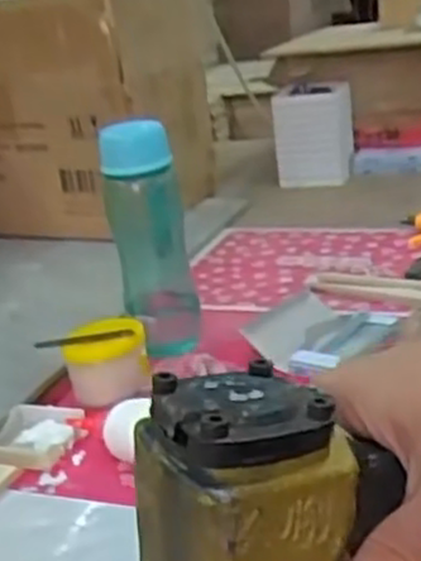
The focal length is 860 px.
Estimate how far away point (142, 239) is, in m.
0.839
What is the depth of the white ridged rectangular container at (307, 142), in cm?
144.5
